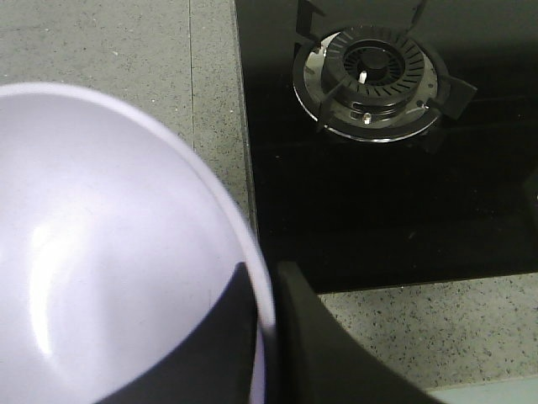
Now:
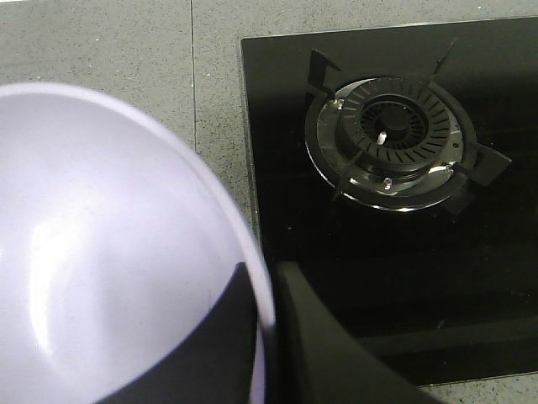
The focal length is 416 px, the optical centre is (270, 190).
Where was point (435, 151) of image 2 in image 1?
[411, 86]
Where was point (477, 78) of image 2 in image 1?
[453, 29]
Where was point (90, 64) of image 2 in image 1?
[93, 18]
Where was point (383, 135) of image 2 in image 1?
[364, 73]
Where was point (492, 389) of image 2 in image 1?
[458, 290]
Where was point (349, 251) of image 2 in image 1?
[331, 176]
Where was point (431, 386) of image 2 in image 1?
[403, 287]
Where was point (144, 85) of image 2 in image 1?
[143, 36]
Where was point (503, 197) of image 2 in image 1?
[473, 130]
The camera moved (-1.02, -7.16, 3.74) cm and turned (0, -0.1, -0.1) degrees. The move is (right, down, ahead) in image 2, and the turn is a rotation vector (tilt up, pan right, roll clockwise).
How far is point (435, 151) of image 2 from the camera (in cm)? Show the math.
Match in image 1: (411, 86)
Lens distortion: small
Corrected for the turn = (411, 86) rotated by (0, 0.1, 0.1) degrees = (412, 86)
Shift in y = 86 - 151 = -65 px
Pixels from centre = 86 - 190 = -104 px
Depth = (focal length * move down - pixels from centre * move ahead) / shift = (416 * (-7.16) - (-104) * 3.74) / (-65) = (-2978.56 - (-388.96)) / (-65) = -2589.6 / (-65) = 39.8 cm
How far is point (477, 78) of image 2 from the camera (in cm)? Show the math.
Match in image 1: (453, 29)
Lens distortion: small
Corrected for the turn = (453, 29) rotated by (0, 0.1, 0.1) degrees = (454, 29)
Shift in y = 29 - 78 = -49 px
Pixels from centre = 29 - 190 = -161 px
Depth = (focal length * move down - pixels from centre * move ahead) / shift = (416 * (-7.16) - (-161) * 3.74) / (-49) = (-2978.56 - (-602.14)) / (-49) = -2376.42 / (-49) = 48.5 cm
